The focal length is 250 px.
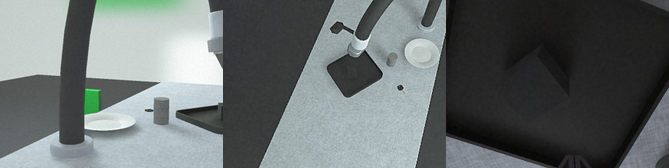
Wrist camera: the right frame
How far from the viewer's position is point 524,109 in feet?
0.727

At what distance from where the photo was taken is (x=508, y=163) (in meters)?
0.301

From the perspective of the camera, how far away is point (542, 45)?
0.238 m

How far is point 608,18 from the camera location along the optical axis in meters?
0.228

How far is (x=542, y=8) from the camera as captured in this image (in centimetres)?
22.6

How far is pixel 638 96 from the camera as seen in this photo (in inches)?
10.10

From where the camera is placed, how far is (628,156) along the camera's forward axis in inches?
11.43

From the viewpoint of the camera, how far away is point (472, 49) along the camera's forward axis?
24.3 centimetres

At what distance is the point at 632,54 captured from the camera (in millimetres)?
240
